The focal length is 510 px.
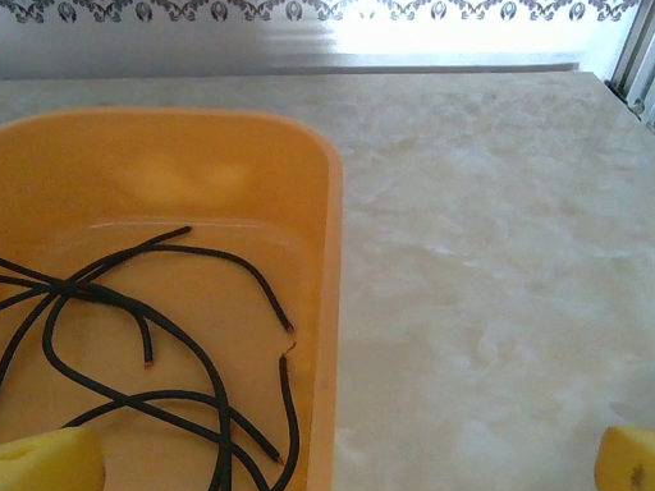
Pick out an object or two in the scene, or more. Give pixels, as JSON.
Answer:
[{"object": "black cables", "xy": [131, 374]}]

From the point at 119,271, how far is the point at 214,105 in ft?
0.58

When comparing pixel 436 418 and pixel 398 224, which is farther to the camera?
pixel 398 224

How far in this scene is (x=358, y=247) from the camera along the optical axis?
26.6 cm

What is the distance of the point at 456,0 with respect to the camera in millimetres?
414

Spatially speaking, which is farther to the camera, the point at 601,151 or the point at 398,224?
the point at 601,151

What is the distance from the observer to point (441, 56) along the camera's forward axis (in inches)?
17.45

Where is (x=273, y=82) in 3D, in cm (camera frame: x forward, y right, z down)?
(41.2, -4.3, -13.1)

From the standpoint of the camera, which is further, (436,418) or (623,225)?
(623,225)

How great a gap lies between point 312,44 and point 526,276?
0.931 feet

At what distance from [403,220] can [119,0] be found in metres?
0.30

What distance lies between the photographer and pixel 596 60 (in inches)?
17.72

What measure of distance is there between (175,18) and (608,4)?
0.36 meters

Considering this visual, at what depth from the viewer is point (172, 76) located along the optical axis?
1.453 feet

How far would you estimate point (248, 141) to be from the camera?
242 millimetres

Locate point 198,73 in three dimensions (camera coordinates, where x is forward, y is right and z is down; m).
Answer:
(0.442, -0.110, -0.148)

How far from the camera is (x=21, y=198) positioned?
23.6 centimetres

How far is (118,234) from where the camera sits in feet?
0.87
